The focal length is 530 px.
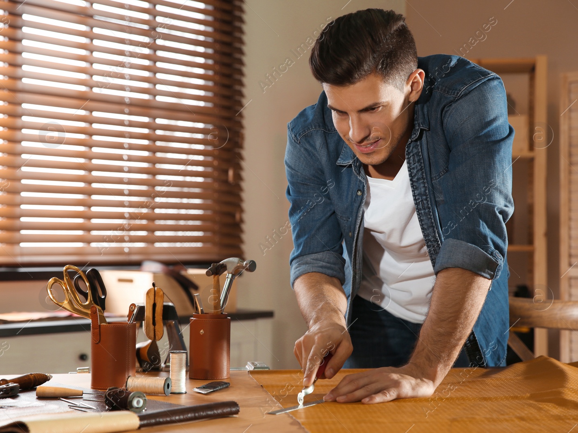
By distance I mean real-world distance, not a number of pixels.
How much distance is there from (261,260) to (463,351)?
1.23 m

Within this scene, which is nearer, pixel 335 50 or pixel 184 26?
pixel 335 50

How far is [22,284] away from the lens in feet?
6.03

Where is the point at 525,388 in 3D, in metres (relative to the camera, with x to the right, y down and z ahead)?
(0.41, 0.30, 0.92)

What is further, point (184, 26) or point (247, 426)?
point (184, 26)

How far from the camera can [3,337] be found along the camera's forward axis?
4.82 feet

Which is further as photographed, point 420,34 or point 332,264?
point 420,34

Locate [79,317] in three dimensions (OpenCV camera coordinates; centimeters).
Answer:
(-67, 33, 172)

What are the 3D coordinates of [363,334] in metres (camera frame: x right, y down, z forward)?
(0.20, 0.31, 1.41)

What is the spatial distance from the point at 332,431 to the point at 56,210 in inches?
61.0

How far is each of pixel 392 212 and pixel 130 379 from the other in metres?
0.70

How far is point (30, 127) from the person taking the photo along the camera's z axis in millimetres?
1850

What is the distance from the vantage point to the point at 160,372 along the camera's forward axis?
1.02 m

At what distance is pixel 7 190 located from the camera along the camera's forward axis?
180 centimetres

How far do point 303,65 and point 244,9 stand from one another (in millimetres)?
362

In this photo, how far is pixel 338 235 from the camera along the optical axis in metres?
1.36

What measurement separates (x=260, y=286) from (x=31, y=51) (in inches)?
49.5

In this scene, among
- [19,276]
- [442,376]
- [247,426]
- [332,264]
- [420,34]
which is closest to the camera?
[247,426]

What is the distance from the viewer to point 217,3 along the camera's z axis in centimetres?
230

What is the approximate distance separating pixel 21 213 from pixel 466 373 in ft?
4.98

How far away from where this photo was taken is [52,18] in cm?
191

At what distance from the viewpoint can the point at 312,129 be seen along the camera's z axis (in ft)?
4.45

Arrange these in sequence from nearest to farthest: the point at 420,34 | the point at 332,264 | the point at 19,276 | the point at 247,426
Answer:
the point at 247,426 < the point at 332,264 < the point at 19,276 < the point at 420,34
